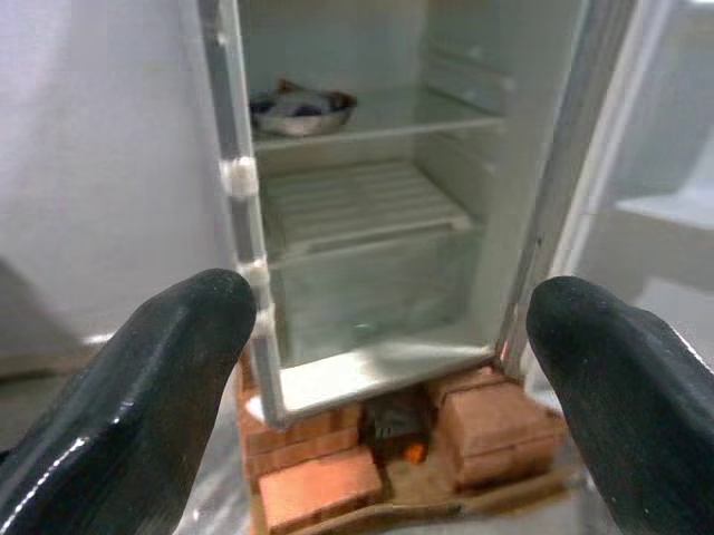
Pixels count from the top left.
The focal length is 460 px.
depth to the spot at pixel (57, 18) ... 721 millimeters
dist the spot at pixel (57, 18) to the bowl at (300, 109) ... 467 millimeters
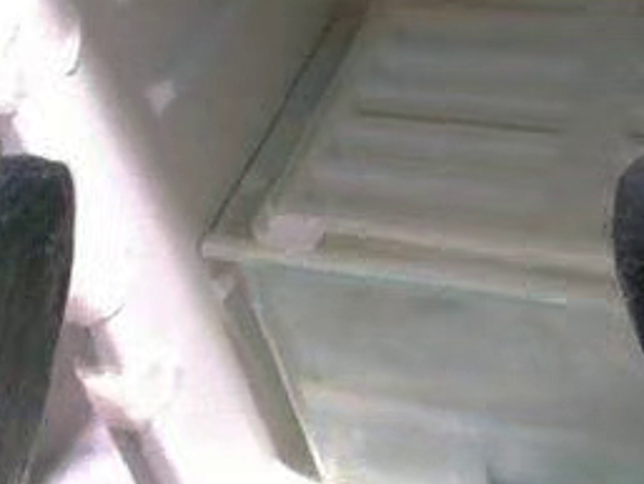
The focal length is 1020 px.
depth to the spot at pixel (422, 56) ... 616 millimeters
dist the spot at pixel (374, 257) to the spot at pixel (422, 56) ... 159 millimeters
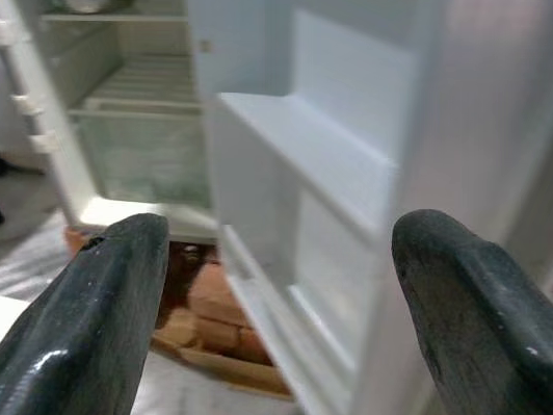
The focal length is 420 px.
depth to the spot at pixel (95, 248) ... 74 millimeters
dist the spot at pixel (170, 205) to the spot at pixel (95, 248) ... 873 millimeters
